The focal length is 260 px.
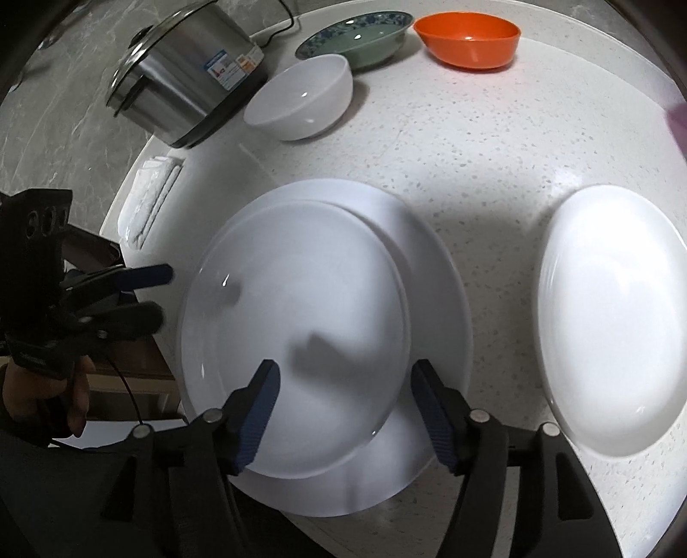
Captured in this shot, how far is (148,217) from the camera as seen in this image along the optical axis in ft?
1.053

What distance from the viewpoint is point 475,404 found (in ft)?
0.383

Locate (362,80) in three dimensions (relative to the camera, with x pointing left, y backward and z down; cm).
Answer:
(-2.0, -21.3, -23.2)

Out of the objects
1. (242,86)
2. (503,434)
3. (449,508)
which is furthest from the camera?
(242,86)

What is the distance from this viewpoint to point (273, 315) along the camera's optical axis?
0.543ft

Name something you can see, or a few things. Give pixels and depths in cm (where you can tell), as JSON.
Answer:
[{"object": "steel cooker", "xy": [185, 72]}, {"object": "white bowl", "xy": [300, 99]}, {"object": "green patterned dish", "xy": [356, 34]}, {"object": "folded cloth", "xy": [145, 201], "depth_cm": 32.3}, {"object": "orange bowl", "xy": [467, 38]}, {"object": "larger white plate", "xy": [437, 300], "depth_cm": 12.0}]

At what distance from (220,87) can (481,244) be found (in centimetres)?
37.0

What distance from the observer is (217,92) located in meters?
0.246

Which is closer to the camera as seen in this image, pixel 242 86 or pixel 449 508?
pixel 449 508

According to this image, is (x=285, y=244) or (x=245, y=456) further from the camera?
(x=285, y=244)

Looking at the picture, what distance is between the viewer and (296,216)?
15.6 cm

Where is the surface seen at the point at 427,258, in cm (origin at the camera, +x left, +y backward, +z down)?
(-4.2, -12.5, -1.8)

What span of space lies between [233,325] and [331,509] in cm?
13.9

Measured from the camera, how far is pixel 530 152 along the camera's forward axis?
13.1cm

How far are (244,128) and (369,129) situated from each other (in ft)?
0.628

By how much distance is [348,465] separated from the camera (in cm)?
11.5

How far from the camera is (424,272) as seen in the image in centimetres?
12.5

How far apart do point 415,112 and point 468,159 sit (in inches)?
2.80
